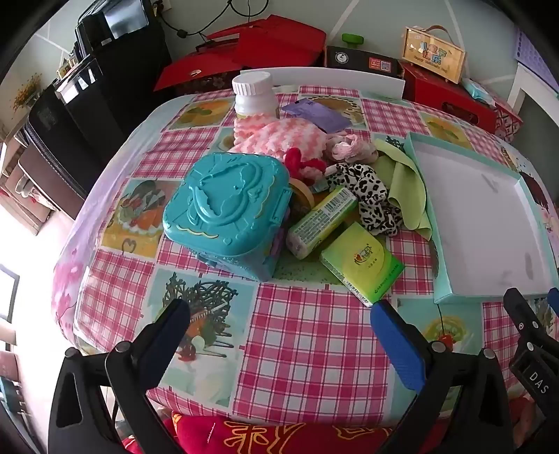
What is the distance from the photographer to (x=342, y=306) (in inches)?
6.87

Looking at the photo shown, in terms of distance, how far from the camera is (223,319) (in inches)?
7.05

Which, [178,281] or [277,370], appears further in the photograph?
[178,281]

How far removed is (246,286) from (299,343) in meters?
0.071

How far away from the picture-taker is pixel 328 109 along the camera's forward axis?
11.58 inches

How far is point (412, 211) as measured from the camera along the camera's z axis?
18.5cm

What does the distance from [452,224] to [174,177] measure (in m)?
0.371

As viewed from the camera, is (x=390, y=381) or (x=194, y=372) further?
(x=194, y=372)

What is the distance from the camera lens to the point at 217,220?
124 mm

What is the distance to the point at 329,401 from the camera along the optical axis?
5.13 inches

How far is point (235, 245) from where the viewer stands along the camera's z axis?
120 mm

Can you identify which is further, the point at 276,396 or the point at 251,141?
the point at 251,141

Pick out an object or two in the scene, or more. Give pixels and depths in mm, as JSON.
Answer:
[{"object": "teal plastic case", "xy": [223, 209], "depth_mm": 125}, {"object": "pink scrunchie", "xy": [349, 147], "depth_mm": 191}, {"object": "purple packet", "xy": [316, 114], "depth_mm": 293}, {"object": "leopard-print scrunchie", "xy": [370, 194], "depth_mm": 186}, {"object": "green cloth", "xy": [405, 174], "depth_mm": 199}, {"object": "white bottle", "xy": [253, 95], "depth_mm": 215}]

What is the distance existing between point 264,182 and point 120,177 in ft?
1.033

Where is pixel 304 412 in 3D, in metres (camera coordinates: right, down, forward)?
(0.020, 0.135, 0.127)

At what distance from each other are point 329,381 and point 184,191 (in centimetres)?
18.3

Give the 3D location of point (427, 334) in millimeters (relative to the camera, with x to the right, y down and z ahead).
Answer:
(136, 86, 147)

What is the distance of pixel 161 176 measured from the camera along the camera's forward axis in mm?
276
